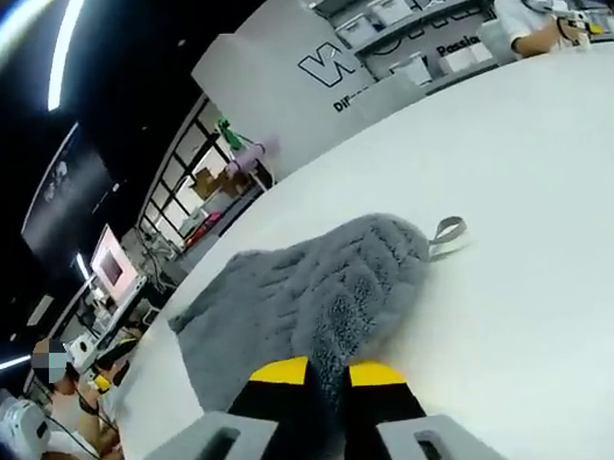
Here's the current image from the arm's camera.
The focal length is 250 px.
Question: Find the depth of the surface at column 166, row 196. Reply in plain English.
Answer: The depth is 5.23 metres.

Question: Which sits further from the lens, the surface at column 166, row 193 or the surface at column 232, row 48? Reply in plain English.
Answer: The surface at column 166, row 193 is further away.

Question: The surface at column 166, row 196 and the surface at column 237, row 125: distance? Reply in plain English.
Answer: Close to 3.56 metres.

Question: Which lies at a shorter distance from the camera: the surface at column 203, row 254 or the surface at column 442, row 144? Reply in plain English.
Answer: The surface at column 442, row 144 is the nearer one.

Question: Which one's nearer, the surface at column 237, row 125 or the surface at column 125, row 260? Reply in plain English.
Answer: The surface at column 125, row 260, it seems.

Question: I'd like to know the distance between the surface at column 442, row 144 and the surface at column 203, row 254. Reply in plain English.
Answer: ~2.72 metres

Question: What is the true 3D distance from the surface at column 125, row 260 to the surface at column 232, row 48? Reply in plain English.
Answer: The distance is about 2.76 metres.

